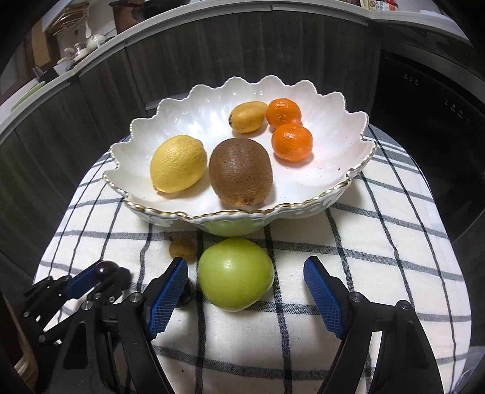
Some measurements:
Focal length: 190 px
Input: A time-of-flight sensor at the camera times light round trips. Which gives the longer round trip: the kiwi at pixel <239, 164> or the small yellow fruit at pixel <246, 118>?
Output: the small yellow fruit
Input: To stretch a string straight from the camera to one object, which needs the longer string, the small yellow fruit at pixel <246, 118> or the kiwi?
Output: the small yellow fruit
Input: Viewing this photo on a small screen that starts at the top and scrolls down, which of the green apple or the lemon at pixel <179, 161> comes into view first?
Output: the lemon
